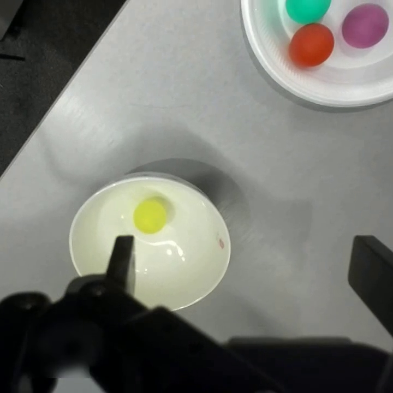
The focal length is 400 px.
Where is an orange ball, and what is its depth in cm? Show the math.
Pixel: (312, 44)
Opposite edges: (289, 46), (333, 46)
Apparent size = 333 - 289 = 44 px
Physical size ≈ 4.0 cm
Distance = focal length · physical size / apparent size = 400 · 4.0 / 44 = 36.4 cm
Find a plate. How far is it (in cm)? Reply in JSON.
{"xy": [390, 81], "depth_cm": 39.8}
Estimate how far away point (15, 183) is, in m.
0.490
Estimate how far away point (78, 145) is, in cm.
46.4
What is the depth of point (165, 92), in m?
0.434
